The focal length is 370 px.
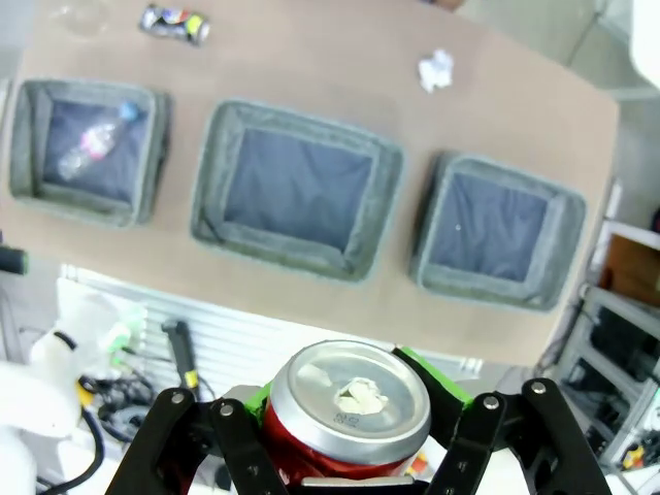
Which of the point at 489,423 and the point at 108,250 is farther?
the point at 108,250

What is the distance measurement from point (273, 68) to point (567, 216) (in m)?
0.57

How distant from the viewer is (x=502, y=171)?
22.70 inches

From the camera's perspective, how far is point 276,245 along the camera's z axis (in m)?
0.61

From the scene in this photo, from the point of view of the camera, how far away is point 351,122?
56.9cm

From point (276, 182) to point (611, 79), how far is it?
1867 mm

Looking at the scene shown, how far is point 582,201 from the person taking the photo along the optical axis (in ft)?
1.79

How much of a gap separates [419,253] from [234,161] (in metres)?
0.33

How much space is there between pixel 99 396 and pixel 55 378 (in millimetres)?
420

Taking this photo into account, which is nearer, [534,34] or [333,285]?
[333,285]

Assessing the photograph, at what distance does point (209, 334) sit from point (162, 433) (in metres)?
0.77

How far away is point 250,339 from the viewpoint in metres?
0.81

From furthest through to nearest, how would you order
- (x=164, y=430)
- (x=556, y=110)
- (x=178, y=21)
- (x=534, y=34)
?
(x=534, y=34), (x=556, y=110), (x=178, y=21), (x=164, y=430)

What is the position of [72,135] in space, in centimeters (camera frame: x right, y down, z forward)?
(-46.4, -21.1, 53.0)

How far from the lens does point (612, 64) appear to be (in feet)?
4.48

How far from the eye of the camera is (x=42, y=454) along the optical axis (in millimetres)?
1543

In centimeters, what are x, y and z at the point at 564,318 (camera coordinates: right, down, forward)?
(118.9, 32.9, 167.1)

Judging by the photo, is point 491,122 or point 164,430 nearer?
point 164,430

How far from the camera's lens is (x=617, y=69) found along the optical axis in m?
1.37

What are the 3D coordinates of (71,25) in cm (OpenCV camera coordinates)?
(-48.7, -42.4, 47.5)

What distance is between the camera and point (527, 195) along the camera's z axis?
61.5 cm

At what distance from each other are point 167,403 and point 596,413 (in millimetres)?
1962

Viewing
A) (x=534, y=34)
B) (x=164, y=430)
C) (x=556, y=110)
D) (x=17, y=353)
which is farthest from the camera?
(x=17, y=353)
